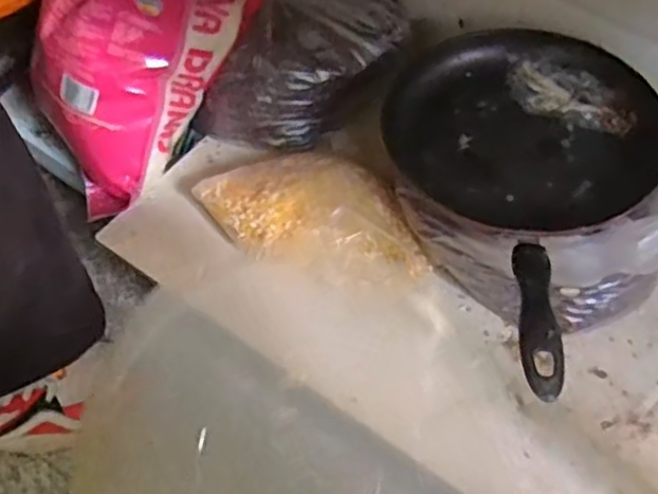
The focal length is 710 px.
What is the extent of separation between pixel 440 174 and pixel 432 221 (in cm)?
5.6

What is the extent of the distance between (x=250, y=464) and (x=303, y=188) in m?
0.27

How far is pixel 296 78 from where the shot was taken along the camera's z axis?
27.23 inches

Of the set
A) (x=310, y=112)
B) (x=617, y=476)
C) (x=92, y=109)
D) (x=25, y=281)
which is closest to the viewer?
(x=25, y=281)

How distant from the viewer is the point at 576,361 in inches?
25.06

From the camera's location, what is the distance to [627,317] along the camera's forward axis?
66.5cm

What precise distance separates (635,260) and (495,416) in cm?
17.7

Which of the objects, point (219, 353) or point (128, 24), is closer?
point (128, 24)

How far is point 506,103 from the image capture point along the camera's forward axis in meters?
0.69

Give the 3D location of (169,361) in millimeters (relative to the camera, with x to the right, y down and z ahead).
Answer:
(-154, 110, 686)

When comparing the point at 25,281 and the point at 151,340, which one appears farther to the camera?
the point at 151,340

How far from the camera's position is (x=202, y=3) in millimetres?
637

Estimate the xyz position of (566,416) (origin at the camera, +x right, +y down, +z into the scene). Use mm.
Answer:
(202, 144, 611)

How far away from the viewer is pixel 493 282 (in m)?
0.63

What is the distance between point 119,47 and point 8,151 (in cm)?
23.4

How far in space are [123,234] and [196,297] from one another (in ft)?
0.34

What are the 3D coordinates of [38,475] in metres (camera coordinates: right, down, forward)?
(-0.271, 0.212, 0.662)

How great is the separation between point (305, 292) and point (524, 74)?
31.7 cm

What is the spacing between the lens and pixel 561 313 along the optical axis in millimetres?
634

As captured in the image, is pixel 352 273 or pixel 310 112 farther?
pixel 310 112

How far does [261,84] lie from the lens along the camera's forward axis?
69.6 centimetres

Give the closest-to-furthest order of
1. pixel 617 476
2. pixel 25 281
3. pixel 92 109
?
1. pixel 25 281
2. pixel 617 476
3. pixel 92 109

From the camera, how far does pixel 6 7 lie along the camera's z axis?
663mm
